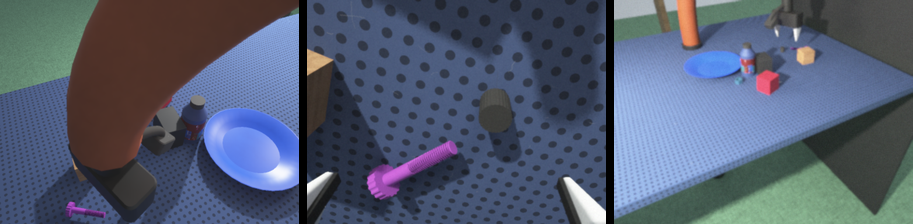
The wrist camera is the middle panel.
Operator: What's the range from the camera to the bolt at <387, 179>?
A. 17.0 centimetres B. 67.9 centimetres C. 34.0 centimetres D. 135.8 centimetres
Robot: A
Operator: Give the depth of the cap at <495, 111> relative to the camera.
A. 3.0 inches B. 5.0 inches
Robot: B
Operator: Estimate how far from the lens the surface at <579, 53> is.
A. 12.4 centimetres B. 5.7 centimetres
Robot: A
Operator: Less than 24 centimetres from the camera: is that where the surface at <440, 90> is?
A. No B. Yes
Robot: B
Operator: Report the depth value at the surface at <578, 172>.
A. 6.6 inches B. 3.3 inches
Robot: A
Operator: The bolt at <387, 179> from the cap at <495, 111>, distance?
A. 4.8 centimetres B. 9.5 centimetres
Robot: B
